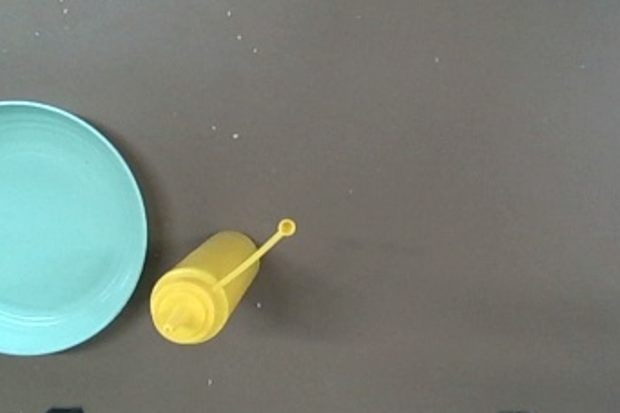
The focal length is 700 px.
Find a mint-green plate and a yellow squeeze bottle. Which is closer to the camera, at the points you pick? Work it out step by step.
Mint-green plate: at (19, 211), depth ≈ 55.7 cm
Yellow squeeze bottle: at (200, 292), depth ≈ 40.8 cm
Compare the depths: 40.8 < 55.7
Closer to the camera: yellow squeeze bottle
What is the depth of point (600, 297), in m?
0.56
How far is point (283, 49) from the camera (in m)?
0.55
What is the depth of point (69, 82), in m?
0.55
